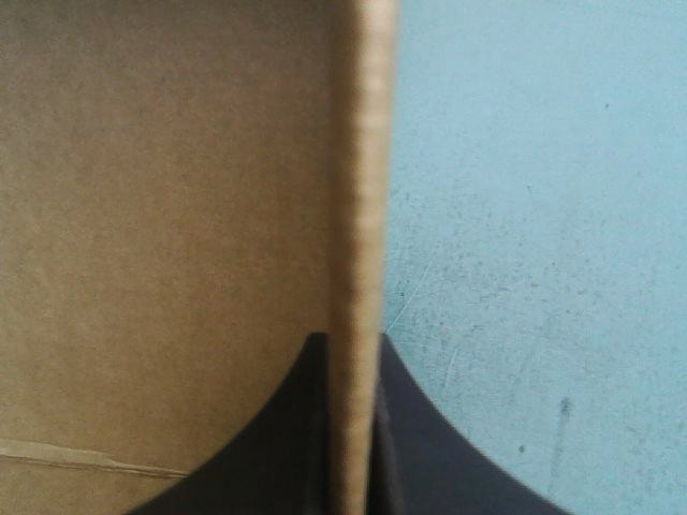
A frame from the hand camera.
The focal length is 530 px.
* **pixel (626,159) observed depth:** 37.7 cm
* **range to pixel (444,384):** 33.8 cm
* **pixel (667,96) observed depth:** 39.0 cm
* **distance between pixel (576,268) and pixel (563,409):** 9.1 cm
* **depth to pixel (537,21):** 41.7 cm
